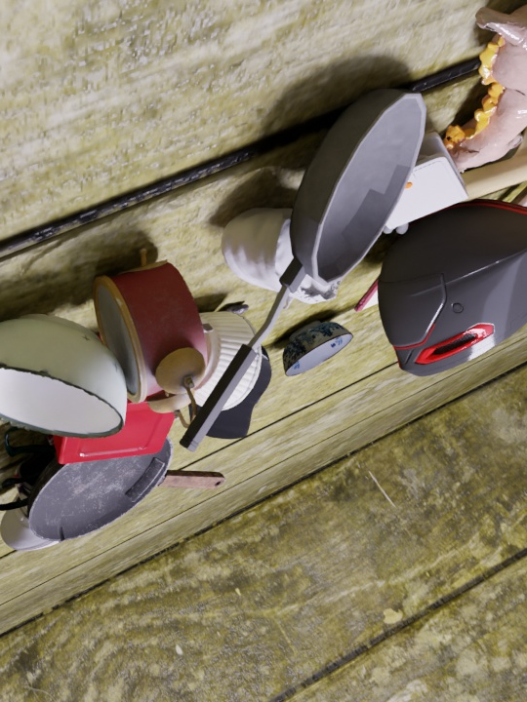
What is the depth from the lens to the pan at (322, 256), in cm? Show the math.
Edges: (377, 89), (199, 444)
Actual span across the view ≈ 33.8 cm
Apparent span = √((377 - 199)² + (444 - 89)²) = 397 px
Focal length ≈ 900 px
Distance = focal length · actual span / apparent span = 900 · 33.8 / 397 = 76.6 cm
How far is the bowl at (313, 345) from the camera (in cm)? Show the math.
Edges: (285, 373), (352, 334)
Actual span across the view ≈ 11.4 cm
Apparent span = √((352 - 285)² + (373 - 334)²) = 78 px
Distance = focal length · actual span / apparent span = 900 · 11.4 / 78 = 131.5 cm
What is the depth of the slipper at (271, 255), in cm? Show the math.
Edges: (249, 209), (314, 303)
Actual span across the view ≈ 11.6 cm
Apparent span = √((314 - 249)² + (303 - 209)²) = 114 px
Distance = focal length · actual span / apparent span = 900 · 11.6 / 114 = 91.6 cm
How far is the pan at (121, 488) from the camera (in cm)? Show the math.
Edges: (51, 540), (215, 473)
Actual span across the view ≈ 23.3 cm
Apparent span = √((215 - 51)² + (540 - 473)²) = 177 px
Distance = focal length · actual span / apparent span = 900 · 23.3 / 177 = 118.5 cm
